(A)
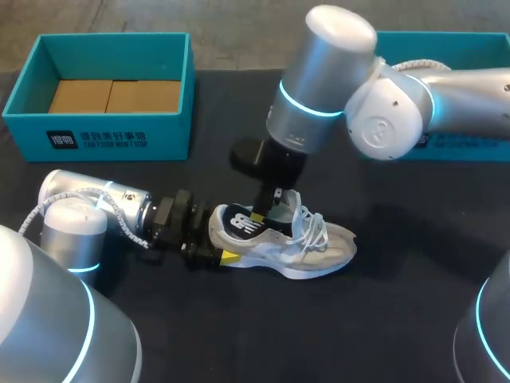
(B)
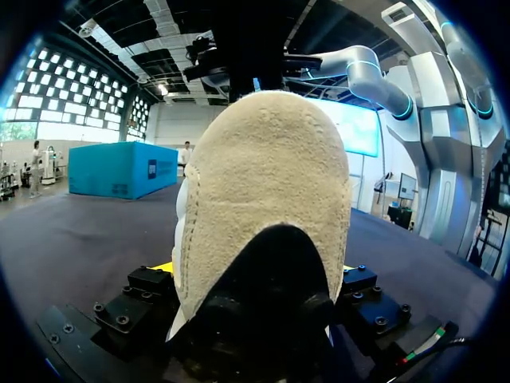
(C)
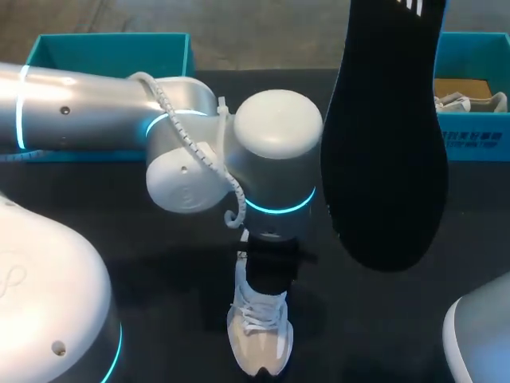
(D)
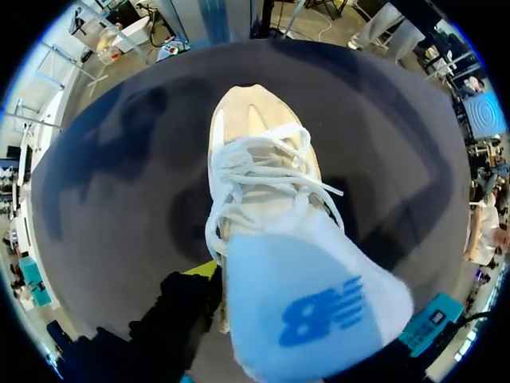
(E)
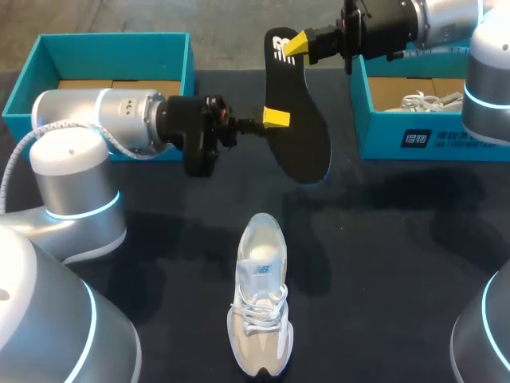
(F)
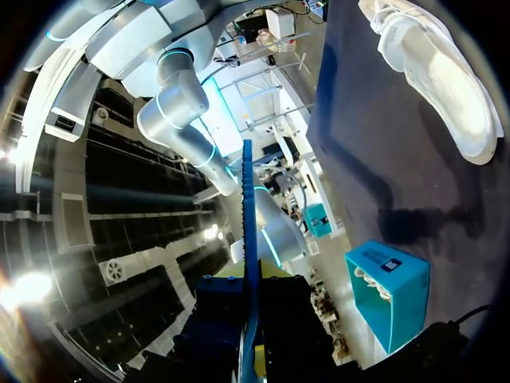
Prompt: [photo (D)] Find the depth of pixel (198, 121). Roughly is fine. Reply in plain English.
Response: From the lens, pixel (198, 121) is about 18 cm away.

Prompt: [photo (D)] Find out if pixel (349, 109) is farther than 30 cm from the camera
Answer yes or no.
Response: No

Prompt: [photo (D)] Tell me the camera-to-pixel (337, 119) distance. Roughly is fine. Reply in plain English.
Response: The camera sees pixel (337, 119) at a depth of 18 cm.

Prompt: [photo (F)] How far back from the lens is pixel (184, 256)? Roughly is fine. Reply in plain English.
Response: Pixel (184, 256) has a depth from the camera of 482 cm.

